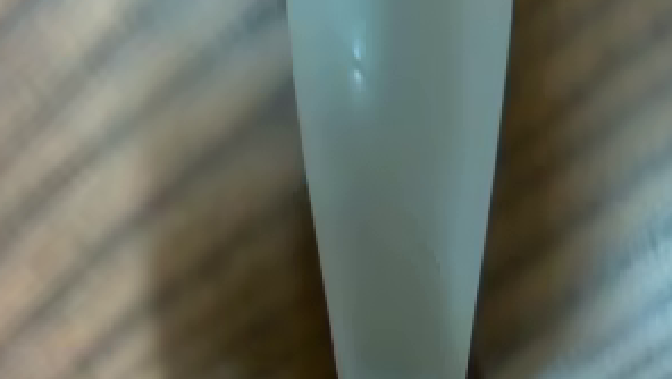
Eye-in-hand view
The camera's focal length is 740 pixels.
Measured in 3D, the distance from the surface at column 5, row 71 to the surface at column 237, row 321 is 4 cm.
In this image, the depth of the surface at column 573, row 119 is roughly 8 cm.
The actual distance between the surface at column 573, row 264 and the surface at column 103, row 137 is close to 6 cm.
